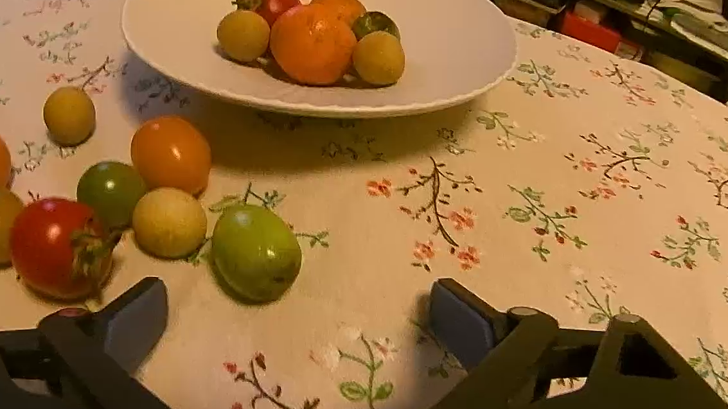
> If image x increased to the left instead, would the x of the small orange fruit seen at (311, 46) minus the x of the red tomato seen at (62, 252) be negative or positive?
Negative
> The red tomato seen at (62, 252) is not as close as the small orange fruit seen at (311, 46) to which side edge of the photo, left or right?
Right
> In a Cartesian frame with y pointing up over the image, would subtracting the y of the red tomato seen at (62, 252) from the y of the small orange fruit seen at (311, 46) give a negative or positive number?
Positive
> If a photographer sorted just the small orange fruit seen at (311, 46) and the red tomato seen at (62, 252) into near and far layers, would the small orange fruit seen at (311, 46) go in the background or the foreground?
The background
